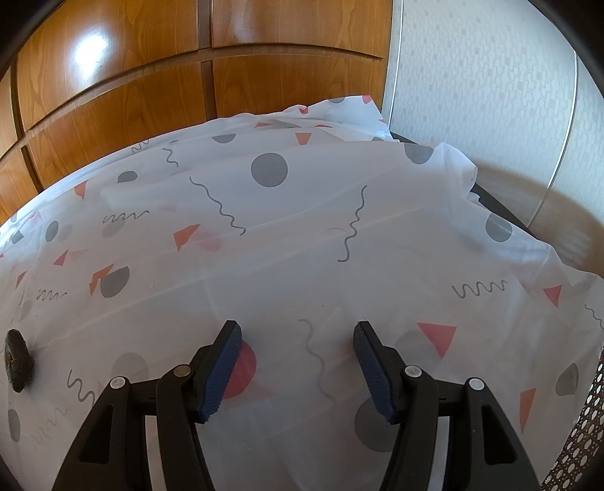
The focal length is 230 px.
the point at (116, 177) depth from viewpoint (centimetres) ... 21.1
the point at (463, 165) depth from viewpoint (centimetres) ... 16.8
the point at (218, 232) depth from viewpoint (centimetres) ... 17.5
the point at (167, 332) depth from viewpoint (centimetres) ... 11.6
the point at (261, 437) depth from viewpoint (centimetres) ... 8.2
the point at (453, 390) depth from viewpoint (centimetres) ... 6.3
